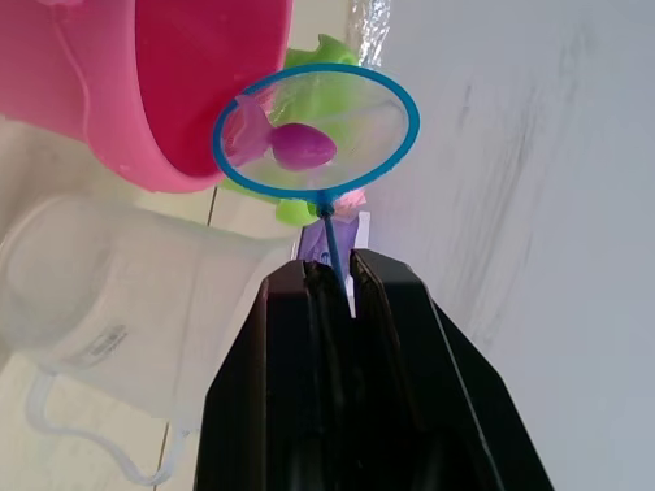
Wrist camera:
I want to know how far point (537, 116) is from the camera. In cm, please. 76.2
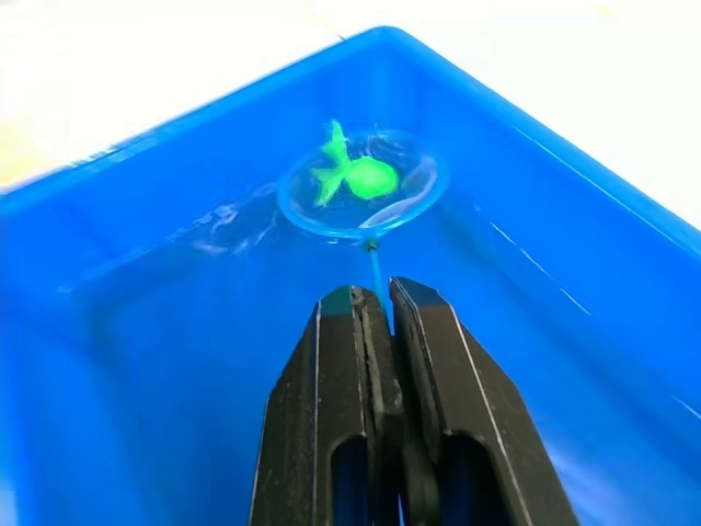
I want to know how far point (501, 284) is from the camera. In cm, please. 18.0
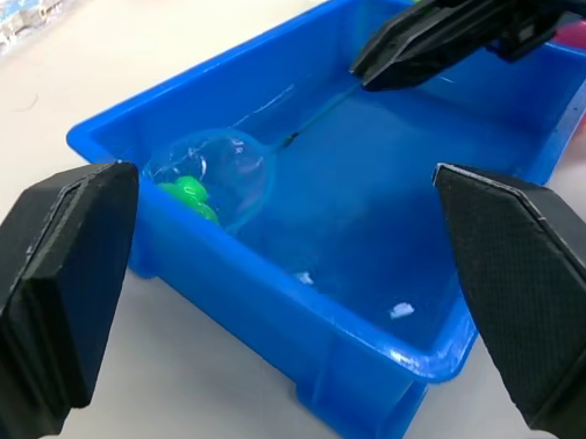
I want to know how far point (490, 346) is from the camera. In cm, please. 8.2
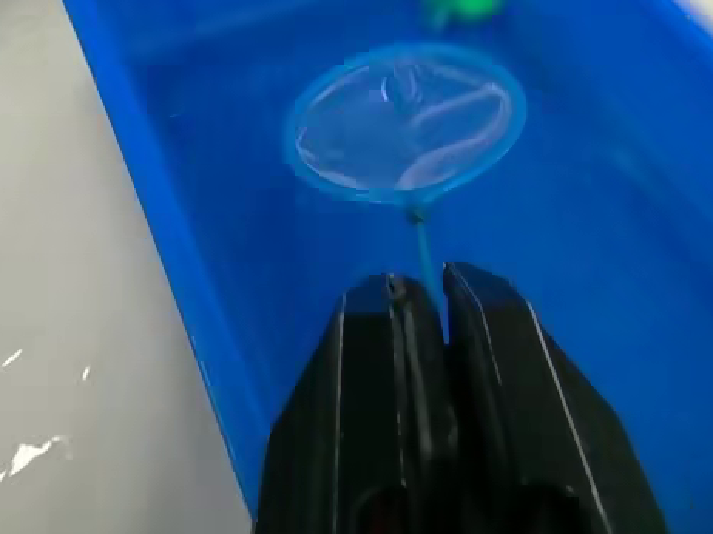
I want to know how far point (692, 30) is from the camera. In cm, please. 19.5
